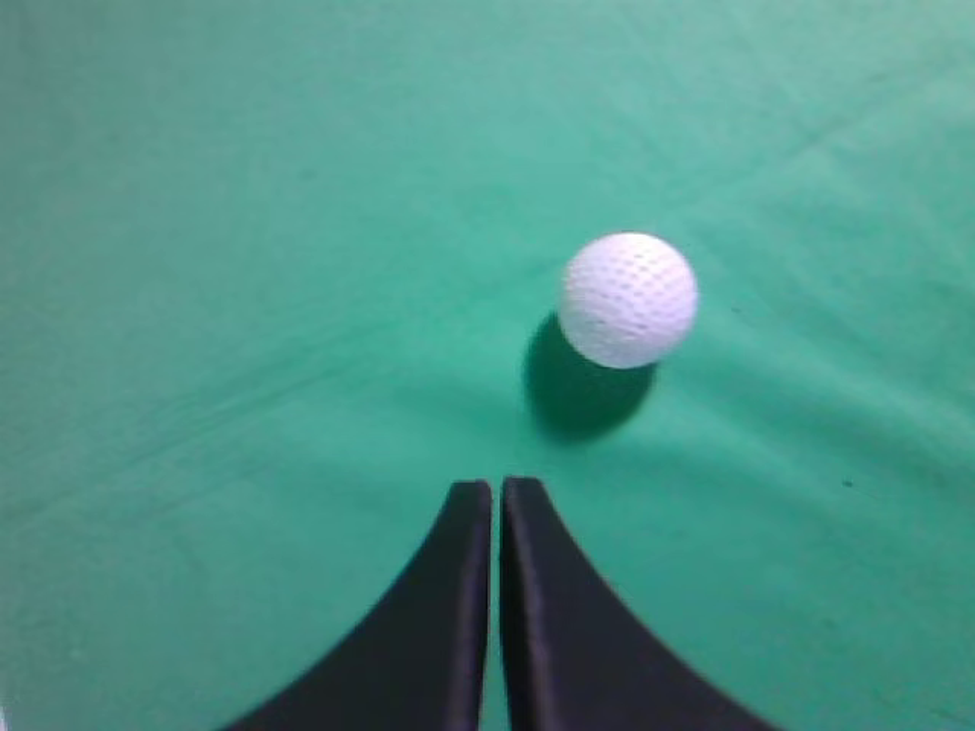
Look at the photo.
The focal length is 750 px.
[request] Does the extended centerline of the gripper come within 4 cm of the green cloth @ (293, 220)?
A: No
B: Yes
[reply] A
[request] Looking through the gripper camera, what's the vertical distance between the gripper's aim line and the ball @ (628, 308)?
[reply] up 0.8 cm
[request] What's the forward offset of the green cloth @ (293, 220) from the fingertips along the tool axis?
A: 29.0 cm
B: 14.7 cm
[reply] B
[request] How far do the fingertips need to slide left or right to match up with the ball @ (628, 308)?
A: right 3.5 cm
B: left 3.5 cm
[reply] A
